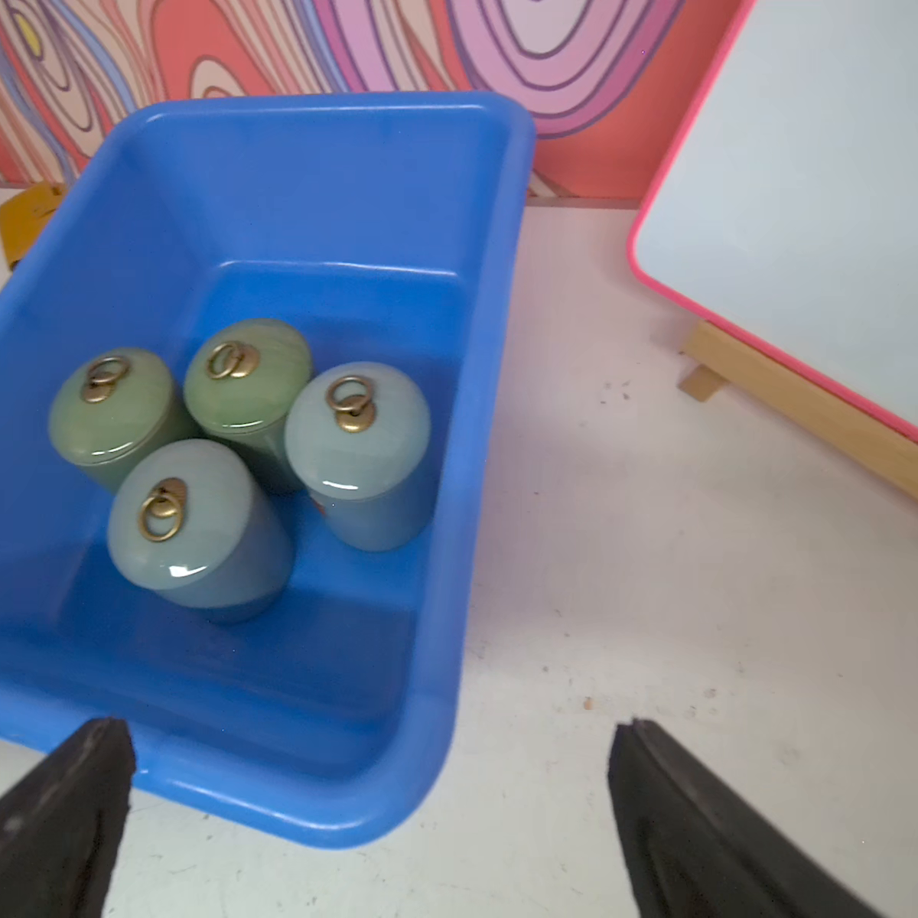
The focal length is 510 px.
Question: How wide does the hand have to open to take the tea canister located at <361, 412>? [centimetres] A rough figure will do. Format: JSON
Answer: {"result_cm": 7}

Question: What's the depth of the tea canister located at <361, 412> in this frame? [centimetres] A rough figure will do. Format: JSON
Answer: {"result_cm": 27}

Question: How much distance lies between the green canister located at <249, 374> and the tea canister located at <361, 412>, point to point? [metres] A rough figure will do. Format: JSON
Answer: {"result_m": 0.08}

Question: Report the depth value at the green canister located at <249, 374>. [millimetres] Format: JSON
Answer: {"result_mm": 298}

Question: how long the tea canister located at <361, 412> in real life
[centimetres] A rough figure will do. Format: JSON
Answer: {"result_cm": 11}

